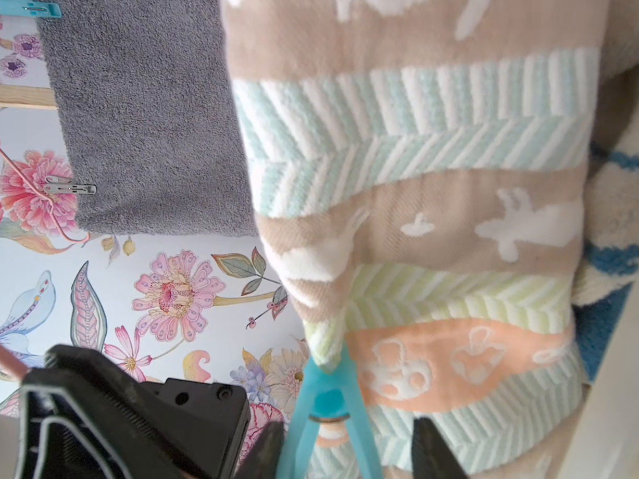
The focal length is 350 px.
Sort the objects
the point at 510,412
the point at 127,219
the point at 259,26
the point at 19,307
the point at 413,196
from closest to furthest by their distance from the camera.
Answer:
the point at 259,26 → the point at 413,196 → the point at 510,412 → the point at 127,219 → the point at 19,307

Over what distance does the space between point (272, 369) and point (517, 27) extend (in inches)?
27.04

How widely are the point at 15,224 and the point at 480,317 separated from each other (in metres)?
0.73

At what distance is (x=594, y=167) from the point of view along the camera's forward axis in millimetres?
104

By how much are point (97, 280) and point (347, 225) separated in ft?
2.16

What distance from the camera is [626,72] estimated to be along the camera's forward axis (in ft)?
0.32

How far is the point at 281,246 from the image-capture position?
88 millimetres

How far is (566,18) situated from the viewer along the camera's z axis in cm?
7.4

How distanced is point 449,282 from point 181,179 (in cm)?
50.6

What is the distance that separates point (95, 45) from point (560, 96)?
490 mm

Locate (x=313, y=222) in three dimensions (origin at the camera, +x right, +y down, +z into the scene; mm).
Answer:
(-1, -4, 85)

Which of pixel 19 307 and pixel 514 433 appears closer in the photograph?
pixel 514 433

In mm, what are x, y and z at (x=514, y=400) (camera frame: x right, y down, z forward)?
(69, 53, 117)

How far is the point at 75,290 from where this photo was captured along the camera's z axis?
61.6cm

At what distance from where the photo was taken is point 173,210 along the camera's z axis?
21.64 inches

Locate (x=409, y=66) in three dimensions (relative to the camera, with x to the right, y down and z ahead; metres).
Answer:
(0.020, -0.035, 0.075)

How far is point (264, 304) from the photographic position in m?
0.69

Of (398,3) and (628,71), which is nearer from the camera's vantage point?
(398,3)

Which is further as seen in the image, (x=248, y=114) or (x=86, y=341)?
(x=86, y=341)

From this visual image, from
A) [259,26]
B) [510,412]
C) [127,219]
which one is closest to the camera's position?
[259,26]

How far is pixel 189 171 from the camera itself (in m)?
0.54

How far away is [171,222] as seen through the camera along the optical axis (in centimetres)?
55.6
